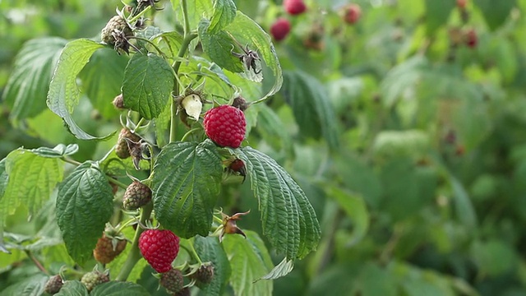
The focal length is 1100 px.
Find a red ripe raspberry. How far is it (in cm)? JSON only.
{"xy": [159, 248], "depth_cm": 54.2}
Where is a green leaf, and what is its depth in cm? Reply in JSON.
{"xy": [281, 205], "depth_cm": 53.4}
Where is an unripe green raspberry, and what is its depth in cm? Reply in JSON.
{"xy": [123, 144], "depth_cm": 55.6}
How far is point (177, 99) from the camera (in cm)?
54.5
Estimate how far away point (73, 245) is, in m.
0.557
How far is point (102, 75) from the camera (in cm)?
75.5
